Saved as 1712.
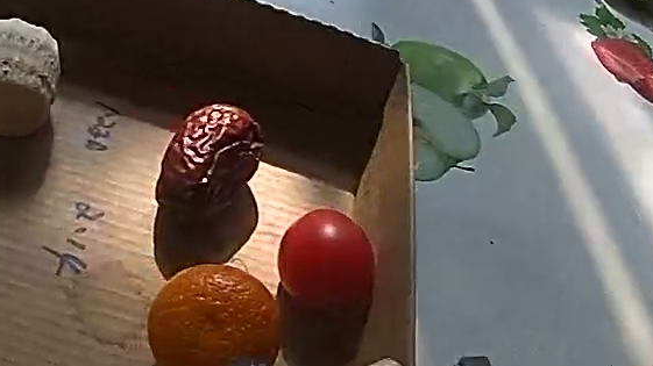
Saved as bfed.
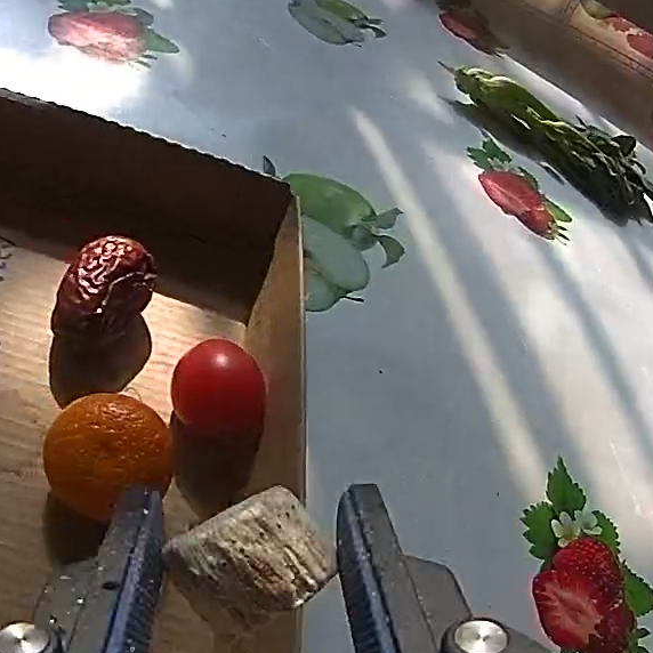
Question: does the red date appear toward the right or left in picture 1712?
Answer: left

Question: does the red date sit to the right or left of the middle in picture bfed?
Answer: left

